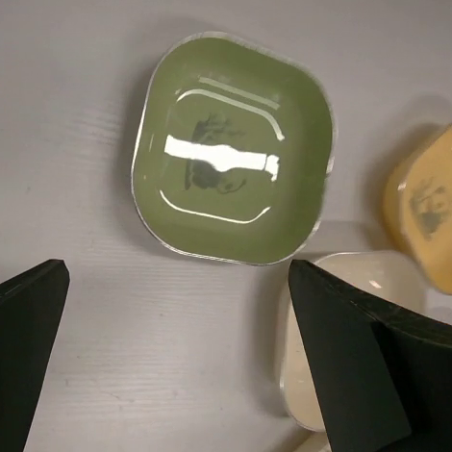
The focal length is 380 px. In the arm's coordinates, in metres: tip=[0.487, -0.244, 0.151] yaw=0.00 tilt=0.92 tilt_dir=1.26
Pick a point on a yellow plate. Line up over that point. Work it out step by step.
Yellow plate: at (439, 199)
Going straight down, the gripper lands at: (117, 244)
Error right in the image ≈ 0.321 m
Error up in the image ≈ 0.035 m
Image right, in the arm's axes = (cos(yaw), sin(yaw)) = (cos(0.00), sin(0.00)) = (1.000, 0.000)
Image up, in the arm's axes = (-sin(yaw), cos(yaw)) = (0.000, 1.000)
Move = error right · image right + error up · image up = 0.321 · (1.000, 0.000) + 0.035 · (0.000, 1.000) = (0.321, 0.035) m
Target = tip + move = (0.487, -0.244) + (0.321, 0.035) = (0.808, -0.209) m
Length of the move = √(0.321² + 0.035²) = 0.323 m
Lined up before moving (within 0.02 m)? 0.323 ≥ 0.02, so no
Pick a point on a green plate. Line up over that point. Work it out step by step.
Green plate: at (232, 165)
Going straight down, the gripper lands at: (117, 244)
Error right in the image ≈ 0.089 m
Error up in the image ≈ 0.059 m
Image right, in the arm's axes = (cos(yaw), sin(yaw)) = (cos(0.00), sin(0.00)) = (1.000, 0.000)
Image up, in the arm's axes = (-sin(yaw), cos(yaw)) = (0.000, 1.000)
Move = error right · image right + error up · image up = 0.089 · (1.000, 0.000) + 0.059 · (0.000, 1.000) = (0.089, 0.059) m
Target = tip + move = (0.487, -0.244) + (0.089, 0.059) = (0.576, -0.185) m
Length of the move = √(0.089² + 0.059²) = 0.107 m
Lined up before moving (within 0.02 m)? 0.107 ≥ 0.02, so no
